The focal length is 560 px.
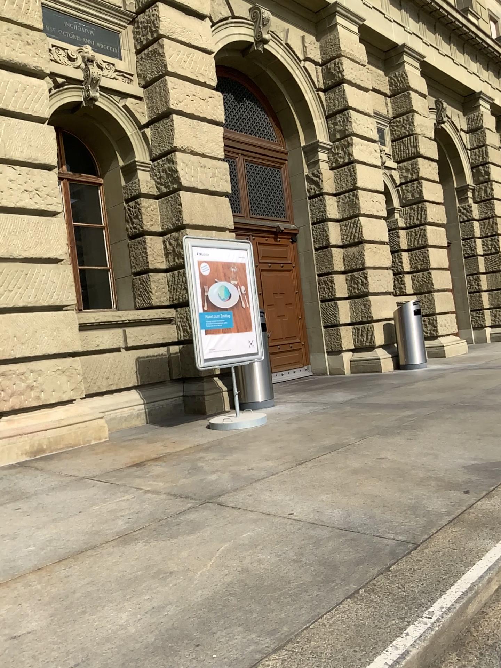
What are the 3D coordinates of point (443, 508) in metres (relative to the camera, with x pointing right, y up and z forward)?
(0.97, -0.91, 2.79)

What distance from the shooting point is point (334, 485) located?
11.0ft

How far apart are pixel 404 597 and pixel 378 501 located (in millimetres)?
1063

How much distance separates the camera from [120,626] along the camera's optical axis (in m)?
1.99

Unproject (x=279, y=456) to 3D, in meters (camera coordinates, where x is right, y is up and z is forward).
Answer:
(0.22, -0.97, 4.17)

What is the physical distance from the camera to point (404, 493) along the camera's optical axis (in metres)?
3.09

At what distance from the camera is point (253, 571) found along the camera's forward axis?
7.56 ft

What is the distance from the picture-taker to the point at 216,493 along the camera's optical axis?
11.2 ft

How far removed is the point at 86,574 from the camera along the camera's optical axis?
246 cm

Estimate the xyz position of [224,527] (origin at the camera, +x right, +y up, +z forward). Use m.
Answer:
(-0.13, -1.02, 2.84)

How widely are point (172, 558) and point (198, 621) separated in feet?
1.91

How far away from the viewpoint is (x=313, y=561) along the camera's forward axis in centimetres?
234

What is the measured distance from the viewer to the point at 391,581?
209 cm

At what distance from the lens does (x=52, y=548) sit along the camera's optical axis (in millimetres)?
2811
